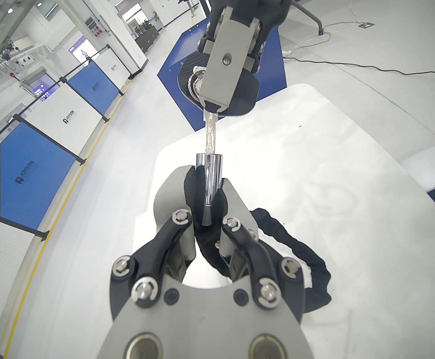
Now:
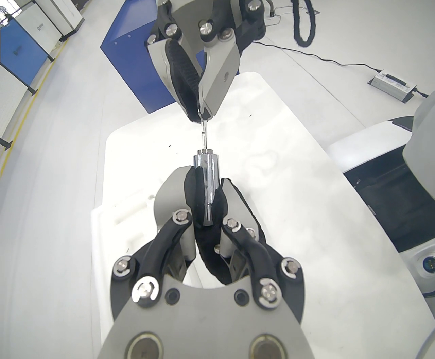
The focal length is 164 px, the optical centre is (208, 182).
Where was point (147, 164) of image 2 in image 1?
hidden
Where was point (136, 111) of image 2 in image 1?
[185, 130]
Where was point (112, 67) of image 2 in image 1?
[169, 97]
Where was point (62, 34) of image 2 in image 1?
[131, 73]
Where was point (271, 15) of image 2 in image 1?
[320, 34]
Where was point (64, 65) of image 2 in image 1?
[131, 98]
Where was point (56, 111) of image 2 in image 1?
[122, 135]
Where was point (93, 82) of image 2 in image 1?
[153, 110]
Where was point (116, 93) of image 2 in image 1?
[171, 119]
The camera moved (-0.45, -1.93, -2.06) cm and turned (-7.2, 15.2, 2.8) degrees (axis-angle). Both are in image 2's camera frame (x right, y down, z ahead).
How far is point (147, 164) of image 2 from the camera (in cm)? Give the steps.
Match in image 1: hidden, so can't triangulate
Depth ≈ 49.1 cm
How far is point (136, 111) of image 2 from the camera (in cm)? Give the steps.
Match in image 1: (185, 130)
Lens distortion: small
Corrected for the turn = (185, 130) rotated by (7.2, -15.2, -2.8) degrees = (132, 103)
Shift in y = 103 - 111 = -8 px, too small to triangulate
Depth ≈ 168.3 cm
